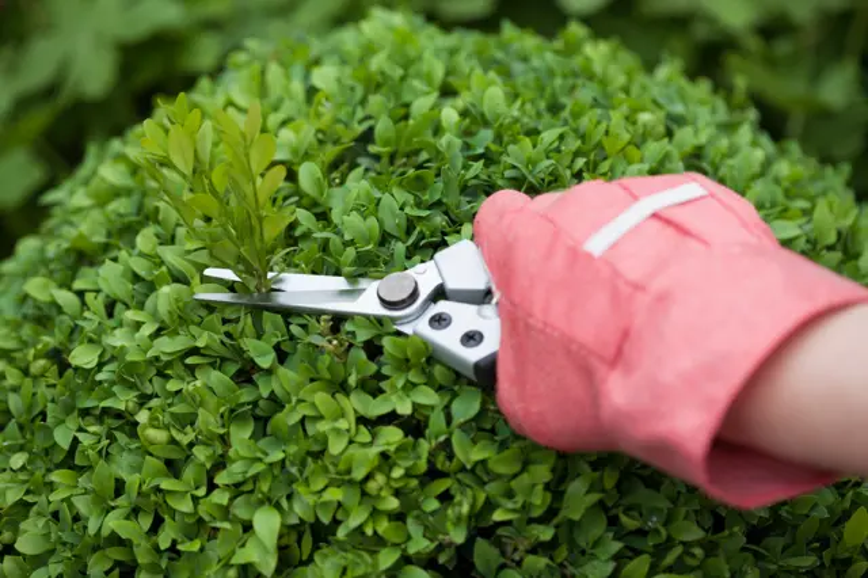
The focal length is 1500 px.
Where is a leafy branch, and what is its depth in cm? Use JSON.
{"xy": [220, 183], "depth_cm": 47.7}
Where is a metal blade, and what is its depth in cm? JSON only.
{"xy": [335, 297], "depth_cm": 49.3}
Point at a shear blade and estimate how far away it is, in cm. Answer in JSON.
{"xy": [299, 281], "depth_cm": 50.0}
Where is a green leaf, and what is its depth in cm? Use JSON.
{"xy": [181, 149], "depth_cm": 47.9}
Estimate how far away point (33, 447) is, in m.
0.524
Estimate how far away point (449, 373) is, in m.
0.479
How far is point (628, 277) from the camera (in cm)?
43.8
